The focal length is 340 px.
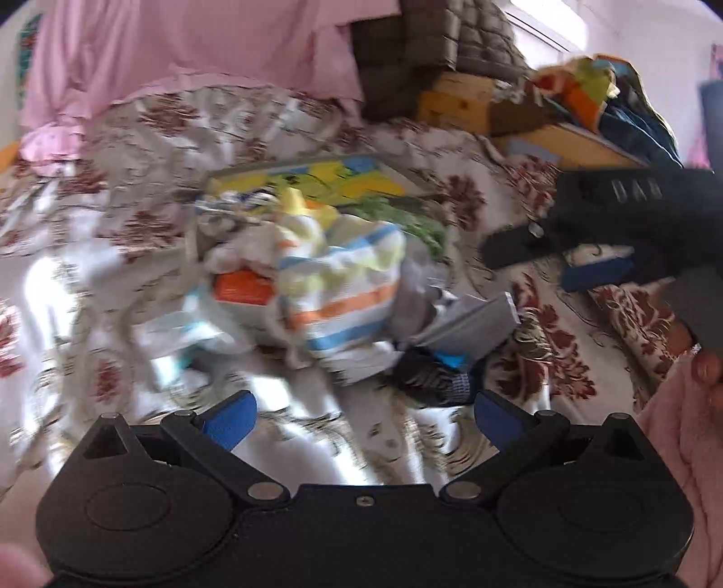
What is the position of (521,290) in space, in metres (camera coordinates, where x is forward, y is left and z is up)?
(0.329, -0.163, 0.023)

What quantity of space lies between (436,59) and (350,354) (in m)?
0.783

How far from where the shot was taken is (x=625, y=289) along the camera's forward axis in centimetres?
31.9

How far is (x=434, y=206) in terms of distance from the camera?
437 mm

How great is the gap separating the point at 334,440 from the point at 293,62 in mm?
1163

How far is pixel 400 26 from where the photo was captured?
68.7 cm

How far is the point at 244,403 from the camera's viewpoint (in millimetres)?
129

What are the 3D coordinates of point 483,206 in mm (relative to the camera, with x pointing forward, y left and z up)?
(467, -175, 159)

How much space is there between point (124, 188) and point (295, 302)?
50.7 centimetres

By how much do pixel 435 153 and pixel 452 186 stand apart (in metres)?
0.117

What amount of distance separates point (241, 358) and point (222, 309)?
1.70 inches

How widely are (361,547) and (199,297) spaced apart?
254 millimetres

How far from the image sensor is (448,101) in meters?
0.732

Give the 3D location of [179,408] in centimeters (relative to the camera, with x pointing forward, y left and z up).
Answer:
(21.3, 13.6, -7.0)

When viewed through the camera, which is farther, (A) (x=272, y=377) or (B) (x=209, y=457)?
(A) (x=272, y=377)

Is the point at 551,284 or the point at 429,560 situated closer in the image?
the point at 429,560

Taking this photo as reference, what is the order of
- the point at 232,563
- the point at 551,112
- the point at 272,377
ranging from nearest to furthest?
1. the point at 232,563
2. the point at 272,377
3. the point at 551,112

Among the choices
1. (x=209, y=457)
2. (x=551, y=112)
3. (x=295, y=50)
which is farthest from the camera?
(x=295, y=50)

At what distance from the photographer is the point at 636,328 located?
0.280m

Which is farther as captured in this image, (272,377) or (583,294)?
(583,294)

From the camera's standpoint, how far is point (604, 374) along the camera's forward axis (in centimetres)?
27.0

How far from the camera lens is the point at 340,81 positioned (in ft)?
2.530

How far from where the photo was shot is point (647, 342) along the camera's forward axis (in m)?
0.265
